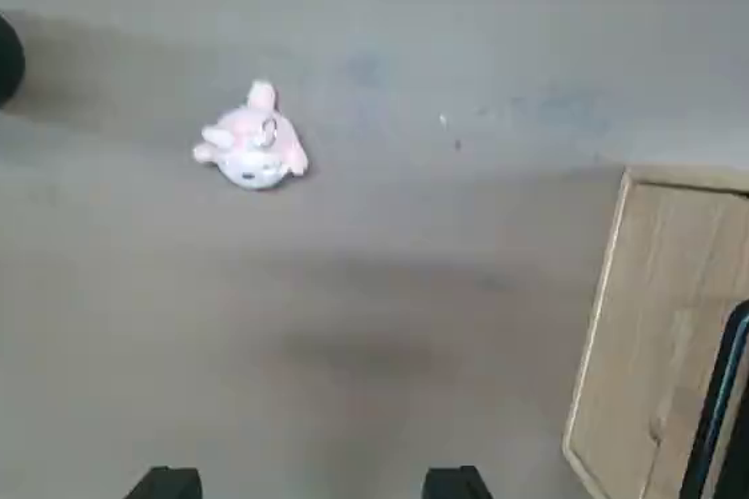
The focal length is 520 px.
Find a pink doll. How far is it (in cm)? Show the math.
Location: (254, 150)
Endpoints: (228, 111), (266, 188)
Size in the image = sqrt((266 - 228)^2 + (188 - 111)^2) = 86 px
Physical size: about 7.7 cm
Distance = focal length * physical size / size in the image = 520 * 7.7 / 86 = 46.6 cm
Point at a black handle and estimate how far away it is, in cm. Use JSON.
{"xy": [720, 418], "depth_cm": 33.4}
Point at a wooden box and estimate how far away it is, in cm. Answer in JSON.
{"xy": [666, 352], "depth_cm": 44.0}
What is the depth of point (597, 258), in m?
0.560
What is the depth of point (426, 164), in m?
0.533
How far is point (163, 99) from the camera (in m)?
0.516
